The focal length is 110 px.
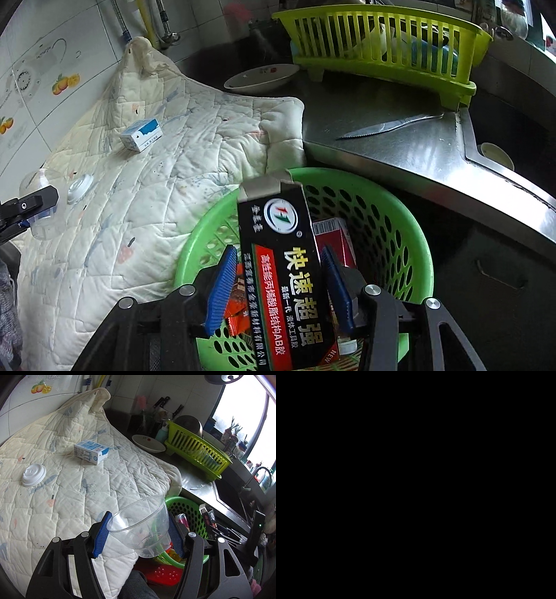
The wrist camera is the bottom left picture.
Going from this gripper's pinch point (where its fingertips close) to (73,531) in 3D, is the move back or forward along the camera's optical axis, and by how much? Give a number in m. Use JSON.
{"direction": "forward", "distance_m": 0.034}

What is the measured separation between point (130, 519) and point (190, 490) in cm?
35.0

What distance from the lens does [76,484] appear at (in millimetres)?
240

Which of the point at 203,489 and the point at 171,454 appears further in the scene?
the point at 171,454

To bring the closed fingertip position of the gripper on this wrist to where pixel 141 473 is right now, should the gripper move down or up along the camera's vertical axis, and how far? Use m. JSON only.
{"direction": "up", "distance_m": 0.077}

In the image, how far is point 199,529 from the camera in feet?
1.241

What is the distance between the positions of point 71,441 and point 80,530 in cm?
34.9

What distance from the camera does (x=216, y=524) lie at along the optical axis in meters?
0.228

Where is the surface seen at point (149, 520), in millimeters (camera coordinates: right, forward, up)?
(10, 96, -32)

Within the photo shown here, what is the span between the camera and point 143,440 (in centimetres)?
56.4

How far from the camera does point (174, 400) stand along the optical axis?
1.891 ft

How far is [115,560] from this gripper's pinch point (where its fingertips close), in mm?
112

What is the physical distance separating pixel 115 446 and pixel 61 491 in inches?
11.36

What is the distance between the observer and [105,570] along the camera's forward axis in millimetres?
136

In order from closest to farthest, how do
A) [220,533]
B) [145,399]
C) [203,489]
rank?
[220,533]
[203,489]
[145,399]

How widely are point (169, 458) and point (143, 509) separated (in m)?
0.449

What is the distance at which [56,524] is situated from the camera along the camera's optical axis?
15.7 cm

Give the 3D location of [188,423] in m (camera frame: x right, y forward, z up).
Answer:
(0.261, 0.447, 0.335)

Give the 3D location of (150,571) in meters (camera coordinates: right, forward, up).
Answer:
(0.051, 0.370, -0.390)

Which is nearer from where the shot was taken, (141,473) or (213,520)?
(213,520)

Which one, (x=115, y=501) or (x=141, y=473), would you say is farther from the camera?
(x=141, y=473)

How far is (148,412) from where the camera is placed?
0.577m

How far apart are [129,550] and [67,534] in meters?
0.126

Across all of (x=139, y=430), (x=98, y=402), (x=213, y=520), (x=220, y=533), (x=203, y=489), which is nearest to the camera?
(x=220, y=533)

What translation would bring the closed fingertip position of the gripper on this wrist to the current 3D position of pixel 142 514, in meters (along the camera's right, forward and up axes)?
(0.005, 0.008, -0.002)

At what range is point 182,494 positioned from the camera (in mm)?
402

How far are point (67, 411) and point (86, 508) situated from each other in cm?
38.9
